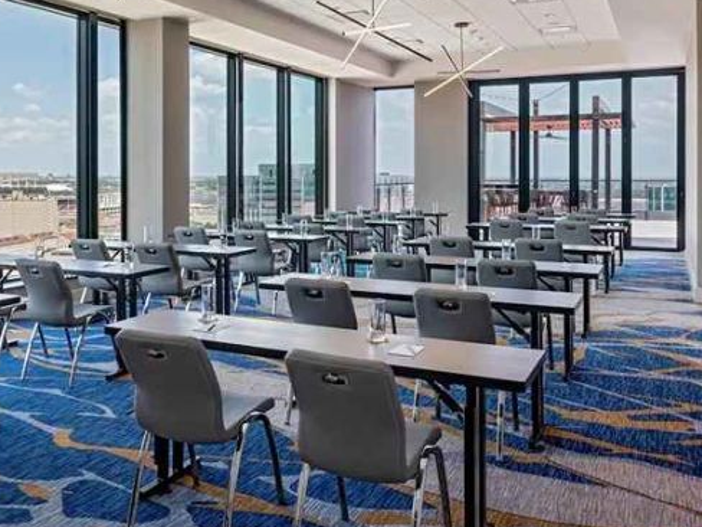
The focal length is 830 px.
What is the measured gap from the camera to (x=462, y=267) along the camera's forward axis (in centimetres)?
431

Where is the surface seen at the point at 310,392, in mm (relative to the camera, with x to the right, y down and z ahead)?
(-137, 428, 2732)

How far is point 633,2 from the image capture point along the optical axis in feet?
32.8

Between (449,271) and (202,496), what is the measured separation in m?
3.52

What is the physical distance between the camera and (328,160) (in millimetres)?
15624

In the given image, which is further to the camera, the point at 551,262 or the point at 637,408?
the point at 551,262

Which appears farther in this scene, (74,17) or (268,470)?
(74,17)

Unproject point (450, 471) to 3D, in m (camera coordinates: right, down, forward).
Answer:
(0.48, 1.00, 3.98)

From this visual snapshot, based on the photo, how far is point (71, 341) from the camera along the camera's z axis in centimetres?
699

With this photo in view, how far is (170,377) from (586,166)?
14250 mm

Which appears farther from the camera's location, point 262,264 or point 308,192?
point 308,192

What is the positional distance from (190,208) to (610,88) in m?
8.95

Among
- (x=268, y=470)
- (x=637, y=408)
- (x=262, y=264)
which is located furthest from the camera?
(x=262, y=264)

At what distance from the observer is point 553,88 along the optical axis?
1624 cm

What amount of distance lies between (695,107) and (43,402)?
328 inches

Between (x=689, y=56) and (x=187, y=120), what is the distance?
712 centimetres

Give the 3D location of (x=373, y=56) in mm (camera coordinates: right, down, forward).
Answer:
(379, -3616, 14682)

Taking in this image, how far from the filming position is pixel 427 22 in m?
11.9

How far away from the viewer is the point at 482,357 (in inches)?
123

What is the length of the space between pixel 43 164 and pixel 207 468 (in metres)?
6.04

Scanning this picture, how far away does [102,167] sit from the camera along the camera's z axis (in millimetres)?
9818

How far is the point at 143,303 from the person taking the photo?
28.9 ft

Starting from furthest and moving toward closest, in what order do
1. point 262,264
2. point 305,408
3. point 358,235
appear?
point 358,235 > point 262,264 > point 305,408
